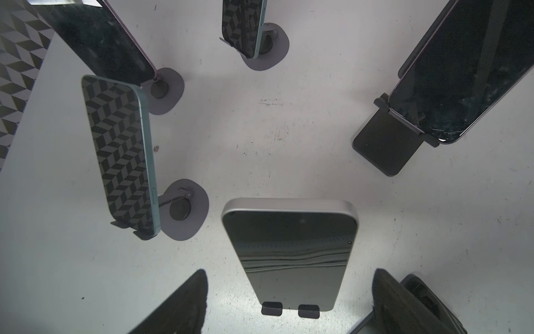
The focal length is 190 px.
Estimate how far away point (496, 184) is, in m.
0.233
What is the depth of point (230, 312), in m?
0.254
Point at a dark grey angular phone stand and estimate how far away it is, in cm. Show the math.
Location: (275, 39)
Opposite edges: (248, 66), (283, 31)
Size in the image = √((283 − 248)² + (66 − 31)²) = 49 px
Actual size ≈ 8.7 cm
Depth = focal length × actual size ÷ size in the image = 190 × 8.7 ÷ 49 = 33.7 cm
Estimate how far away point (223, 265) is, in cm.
26.7
